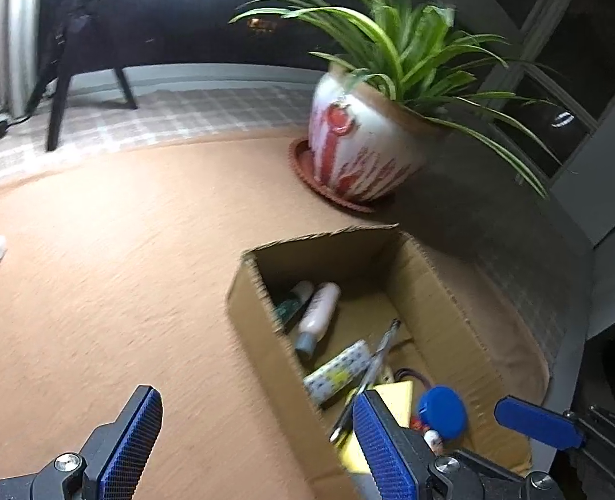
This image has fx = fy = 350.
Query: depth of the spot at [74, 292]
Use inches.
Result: 9.4 inches
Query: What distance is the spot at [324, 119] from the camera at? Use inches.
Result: 15.7 inches
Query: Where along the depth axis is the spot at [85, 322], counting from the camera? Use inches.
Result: 9.0 inches
